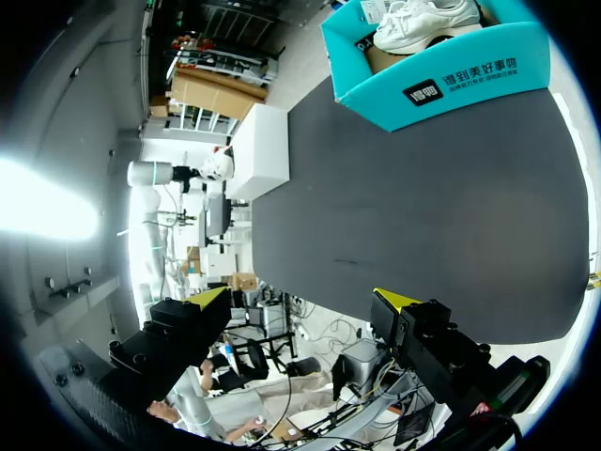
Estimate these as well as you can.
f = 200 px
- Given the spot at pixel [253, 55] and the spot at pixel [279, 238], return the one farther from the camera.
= spot at pixel [253, 55]
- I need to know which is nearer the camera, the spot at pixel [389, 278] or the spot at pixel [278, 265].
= spot at pixel [389, 278]
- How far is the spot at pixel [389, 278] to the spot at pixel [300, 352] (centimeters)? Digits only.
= 212.7
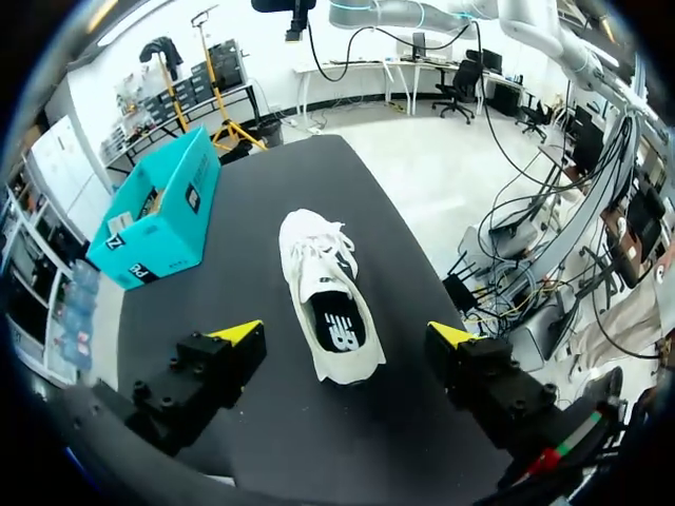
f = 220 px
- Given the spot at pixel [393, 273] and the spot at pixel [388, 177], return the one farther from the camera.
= spot at pixel [388, 177]
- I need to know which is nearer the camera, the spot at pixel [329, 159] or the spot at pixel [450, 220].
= spot at pixel [329, 159]
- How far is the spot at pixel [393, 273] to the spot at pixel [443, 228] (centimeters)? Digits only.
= 115.6
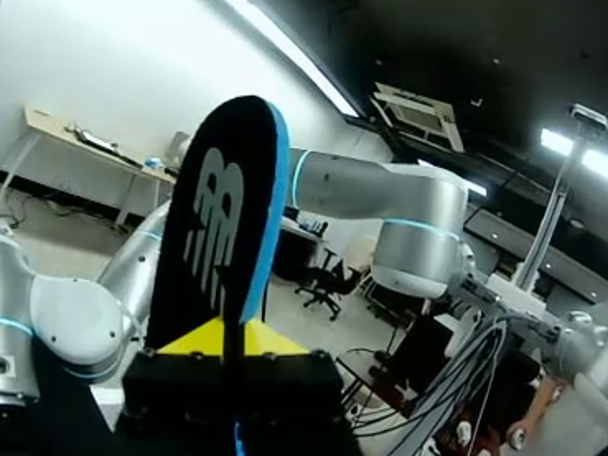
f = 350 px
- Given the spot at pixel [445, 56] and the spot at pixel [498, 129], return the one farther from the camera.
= spot at pixel [498, 129]
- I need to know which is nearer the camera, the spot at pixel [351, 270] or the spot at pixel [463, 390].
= spot at pixel [463, 390]
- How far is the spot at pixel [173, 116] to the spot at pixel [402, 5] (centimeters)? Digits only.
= 255.4
